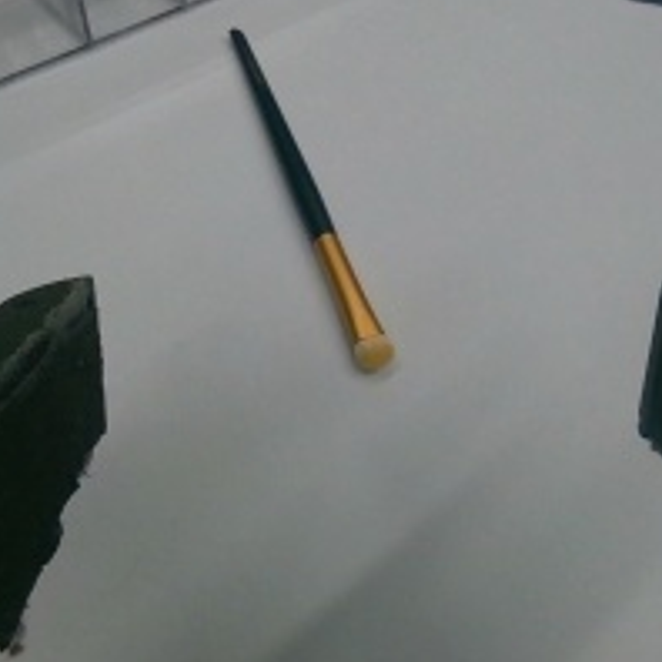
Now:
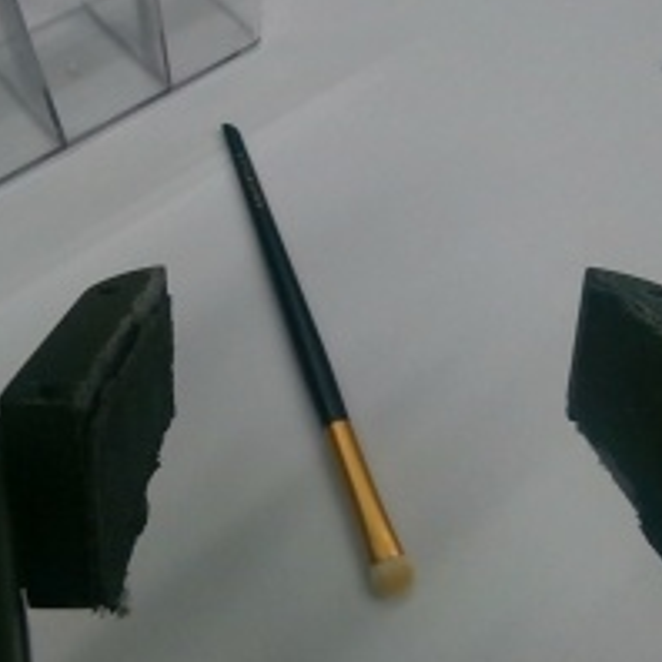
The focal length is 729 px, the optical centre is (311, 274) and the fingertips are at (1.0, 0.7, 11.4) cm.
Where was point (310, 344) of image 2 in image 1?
[304, 182]
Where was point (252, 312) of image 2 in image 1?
[251, 166]
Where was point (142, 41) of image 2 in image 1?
out of view
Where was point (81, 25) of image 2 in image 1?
out of view
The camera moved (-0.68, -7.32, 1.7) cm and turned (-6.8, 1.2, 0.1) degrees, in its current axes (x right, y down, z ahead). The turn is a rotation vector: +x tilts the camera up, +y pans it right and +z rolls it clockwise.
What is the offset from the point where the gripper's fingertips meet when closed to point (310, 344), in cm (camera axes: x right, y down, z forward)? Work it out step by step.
In image 1: (304, 182)
Lens distortion: small
Without the rotation = (304, 182) rotated by (6.8, -1.2, -0.1) degrees = (288, 92)
Disparity in y = 92 - 344 = -252 px
Pixels from centre = 92 - 274 = -182 px
Depth = (focal length × move down - pixels from centre × move ahead) / disparity = (729 × (-7.32) - (-182) × 1.7) / (-252) = (-5336.28 - (-309.4)) / (-252) = -5026.88 / (-252) = 19.9 cm
Right of the camera = (x - centre x) × depth / focal length = (310 - 311) × 19.9 / 729 = 0.0 cm
Down from the camera = (y - centre y) × depth / focal length = (344 - 274) × 19.9 / 729 = 1.9 cm
Offset = (right, down, depth) - fingertips = (0.0, 1.9, 19.9) - (1.0, 0.7, 11.4) = (-1.0, 1.2, 8.5) cm
If I closed now, would that point be between the fingertips? no
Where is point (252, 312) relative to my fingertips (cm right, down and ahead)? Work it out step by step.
In image 1: (251, 166)
Lens distortion: small
Without the rotation = (251, 166) rotated by (6.8, -1.2, -0.1) degrees = (234, 75)
Disparity in y = 75 - 312 = -237 px
Pixels from centre = 75 - 274 = -199 px
Depth = (focal length × move down - pixels from centre × move ahead) / disparity = (729 × (-7.32) - (-199) × 1.7) / (-237) = (-5336.28 - (-338.3)) / (-237) = -4997.98 / (-237) = 21.1 cm
Right of the camera = (x - centre x) × depth / focal length = (252 - 311) × 21.1 / 729 = -1.7 cm
Down from the camera = (y - centre y) × depth / focal length = (312 - 274) × 21.1 / 729 = 1.1 cm
Offset = (right, down, depth) - fingertips = (-1.7, 1.1, 21.1) - (1.0, 0.7, 11.4) = (-2.7, 0.4, 9.7) cm
If I closed now, would that point be between the fingertips? no
